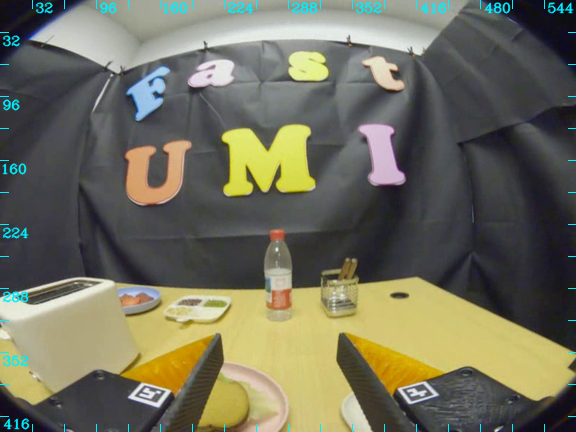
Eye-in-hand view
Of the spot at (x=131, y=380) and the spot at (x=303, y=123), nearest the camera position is the spot at (x=131, y=380).
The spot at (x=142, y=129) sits 35.7 inches from the camera.
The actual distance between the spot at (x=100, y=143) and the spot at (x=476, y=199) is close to 70.6 inches.
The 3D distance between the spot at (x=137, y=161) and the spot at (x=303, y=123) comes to 29.8 inches.
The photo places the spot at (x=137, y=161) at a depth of 34.9 inches.
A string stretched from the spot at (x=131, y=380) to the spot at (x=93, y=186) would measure 44.7 inches.
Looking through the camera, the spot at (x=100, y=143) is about 32.6 inches away.
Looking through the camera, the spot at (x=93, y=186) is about 31.6 inches away.
